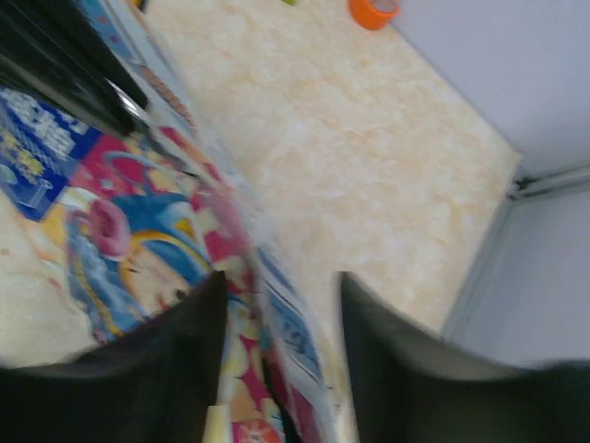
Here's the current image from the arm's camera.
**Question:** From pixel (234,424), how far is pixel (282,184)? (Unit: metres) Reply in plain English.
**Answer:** In the real scene, pixel (234,424) and pixel (282,184) are separated by 0.310 metres, point to point.

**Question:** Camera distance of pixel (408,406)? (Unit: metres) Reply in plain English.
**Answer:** The distance between the lens and pixel (408,406) is 0.062 metres.

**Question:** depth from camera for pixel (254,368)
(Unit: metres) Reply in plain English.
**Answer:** Looking through the camera, pixel (254,368) is about 0.157 metres away.

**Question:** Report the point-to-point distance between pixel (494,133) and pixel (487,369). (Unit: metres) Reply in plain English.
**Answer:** The 3D distance between pixel (494,133) and pixel (487,369) comes to 0.613 metres.

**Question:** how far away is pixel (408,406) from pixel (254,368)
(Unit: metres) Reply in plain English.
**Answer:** A string stretched from pixel (254,368) to pixel (408,406) would measure 0.104 metres.

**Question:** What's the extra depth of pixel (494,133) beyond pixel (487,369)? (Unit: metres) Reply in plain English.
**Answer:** The additional distance from the camera to pixel (494,133), beyond pixel (487,369), is 0.530 metres.

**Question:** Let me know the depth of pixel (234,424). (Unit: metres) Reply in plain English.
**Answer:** In camera coordinates, pixel (234,424) has a depth of 0.172 metres.

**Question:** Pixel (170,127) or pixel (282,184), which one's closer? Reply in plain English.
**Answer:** In the comparison between pixel (282,184) and pixel (170,127), the closer to the camera is pixel (170,127).

